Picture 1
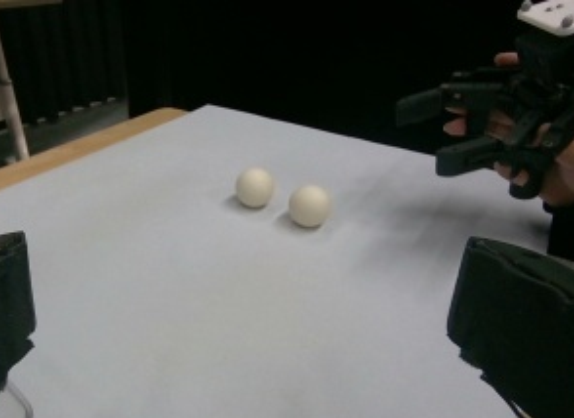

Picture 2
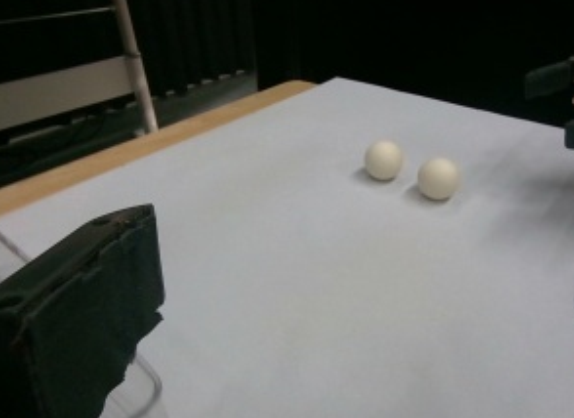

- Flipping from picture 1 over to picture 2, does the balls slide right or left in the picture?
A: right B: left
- A
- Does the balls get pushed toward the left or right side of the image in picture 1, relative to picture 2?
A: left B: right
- A
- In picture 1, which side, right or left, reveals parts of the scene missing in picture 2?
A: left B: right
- B
